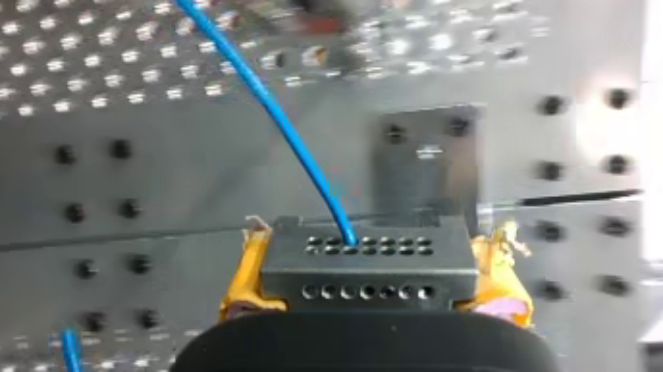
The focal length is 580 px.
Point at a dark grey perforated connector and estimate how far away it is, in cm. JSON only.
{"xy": [365, 257], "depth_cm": 11.7}
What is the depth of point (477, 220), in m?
0.284
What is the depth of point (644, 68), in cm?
26.6
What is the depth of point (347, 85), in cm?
28.0
